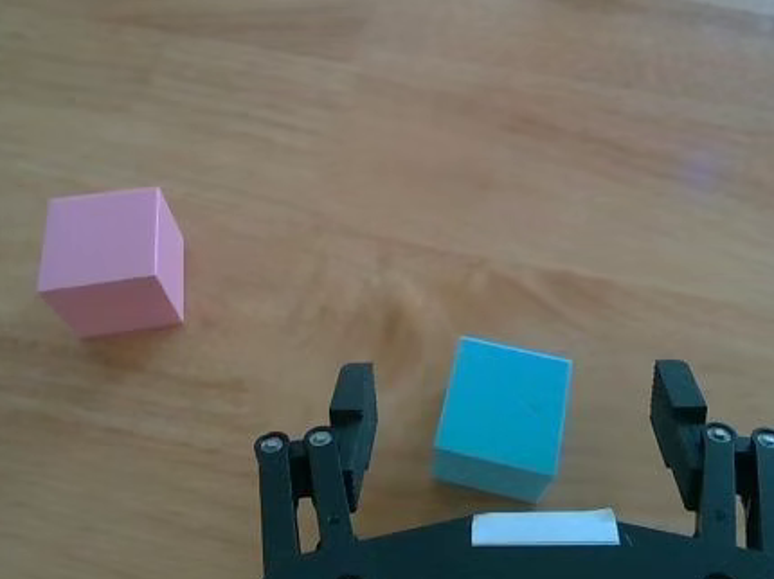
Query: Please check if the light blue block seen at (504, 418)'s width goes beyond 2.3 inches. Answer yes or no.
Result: no
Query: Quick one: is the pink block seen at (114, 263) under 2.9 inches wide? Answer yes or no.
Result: yes
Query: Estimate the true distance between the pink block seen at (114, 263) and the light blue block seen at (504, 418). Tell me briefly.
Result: Around 4.4 inches.
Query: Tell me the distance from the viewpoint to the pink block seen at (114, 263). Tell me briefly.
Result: Around 7.4 inches.
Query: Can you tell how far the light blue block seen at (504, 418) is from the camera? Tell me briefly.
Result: 6.8 inches from the camera.
